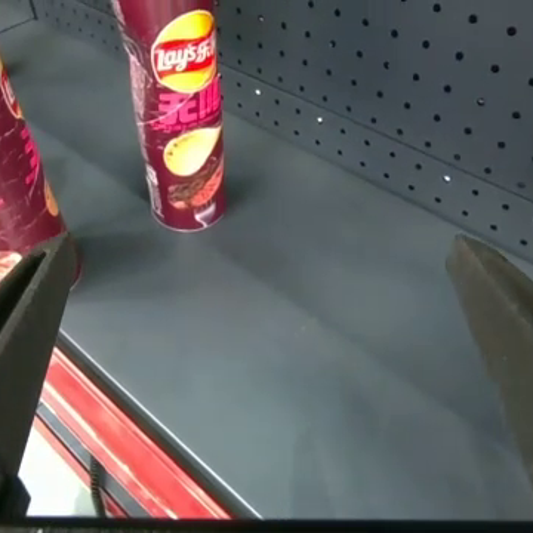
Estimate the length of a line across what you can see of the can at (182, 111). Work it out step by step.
Real size: about 5.6 cm
Edges: (136, 117), (220, 108)
Apparent size = sqrt((220 - 136)^2 + (117 - 108)^2) = 84 px
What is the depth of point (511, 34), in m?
0.296
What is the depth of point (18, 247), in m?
0.313
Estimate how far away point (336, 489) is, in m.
0.272
